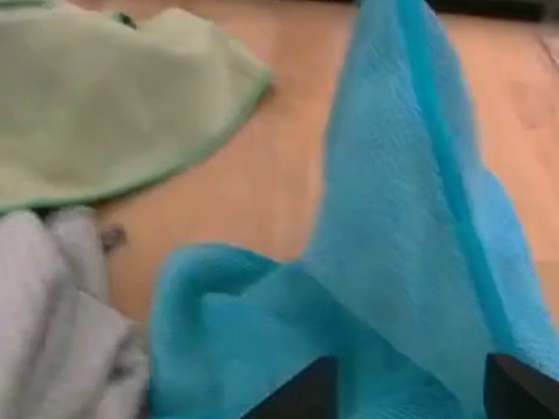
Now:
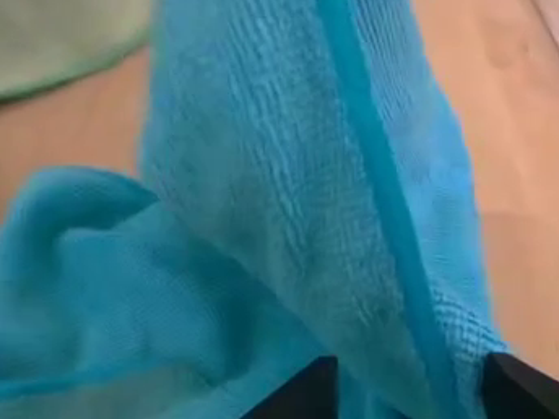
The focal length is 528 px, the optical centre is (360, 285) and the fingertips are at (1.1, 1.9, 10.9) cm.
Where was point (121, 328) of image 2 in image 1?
[255, 371]
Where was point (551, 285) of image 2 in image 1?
out of view
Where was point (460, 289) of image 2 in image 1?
[530, 324]
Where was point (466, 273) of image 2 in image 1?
[532, 311]
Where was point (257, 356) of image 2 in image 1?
[363, 396]
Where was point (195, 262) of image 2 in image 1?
[306, 315]
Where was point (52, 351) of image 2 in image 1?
[207, 392]
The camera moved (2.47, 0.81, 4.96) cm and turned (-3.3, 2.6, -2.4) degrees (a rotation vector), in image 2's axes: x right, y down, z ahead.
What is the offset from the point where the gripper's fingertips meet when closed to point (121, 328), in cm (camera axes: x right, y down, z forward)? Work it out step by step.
Same point in image 1: (255, 371)
Lens distortion: small
Corrected for the turn = (255, 371) rotated by (3.3, -2.6, 2.4) degrees = (228, 336)
Disparity in x = 228 − 121 = 107 px
Pixels from centre = 228 − 360 = -132 px
Depth = (focal length × move right − pixels from centre × move ahead) / disparity = (528 × 2.47 − (-132) × 4.96) / 107 = (1304.16 − (-654.72)) / 107 = 1958.88 / 107 = 18.3 cm
Right of the camera = (x − centre x) × depth / focal length = (121 − 360) × 18.3 / 528 = -8.3 cm
Down from the camera = (y − centre y) × depth / focal length = (328 − 285) × 18.3 / 528 = 1.5 cm
Offset = (right, down, depth) − fingertips = (-8.3, 1.5, 18.3) − (1.1, 1.9, 10.9) = (-9.4, -0.4, 7.4) cm
Between the fingers? no
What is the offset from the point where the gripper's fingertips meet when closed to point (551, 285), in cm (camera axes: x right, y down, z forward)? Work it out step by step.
Same point in image 1: out of view, so can't triangulate
Depth ≈ 24.9 cm
Right of the camera = (x − centre x) × depth / focal length = (551 − 360) × 24.9 / 528 = 9.0 cm
Down from the camera = (y − centre y) × depth / focal length = (285 − 285) × 24.9 / 528 = 0.0 cm
Offset = (right, down, depth) − fingertips = (9.0, 0.0, 24.9) − (1.1, 1.9, 10.9) = (7.9, -1.9, 14.0) cm
Between the fingers? no
